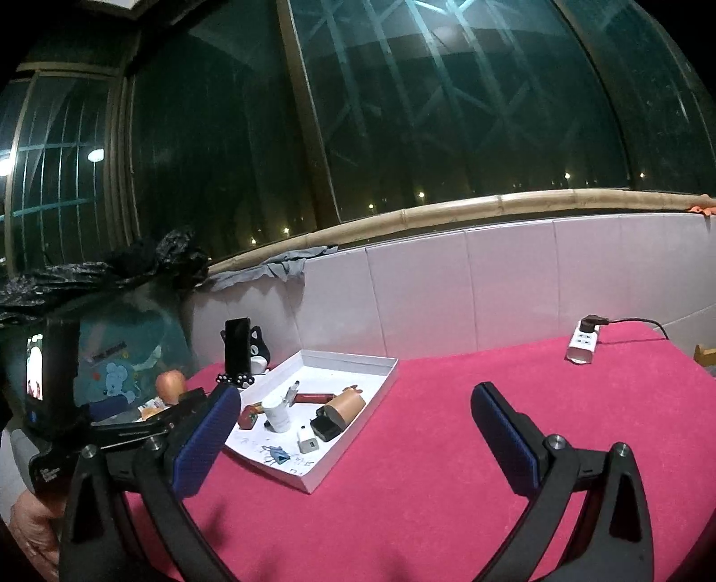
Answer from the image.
Depth ordering question: the white tray near (293, 464) in front of the white cup near (276, 414) relative to the camera? (Y/N)
Y.
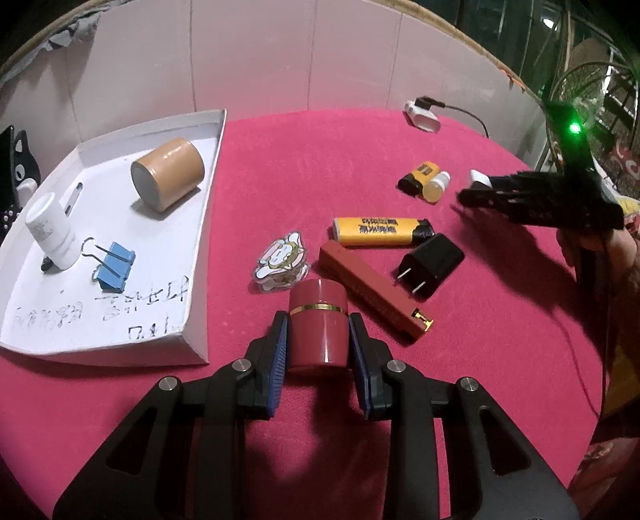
Depth ordering question: the cartoon sticker near (282, 262) in front of the tabletop near (320, 160) relative to the camera? (Y/N)
Y.
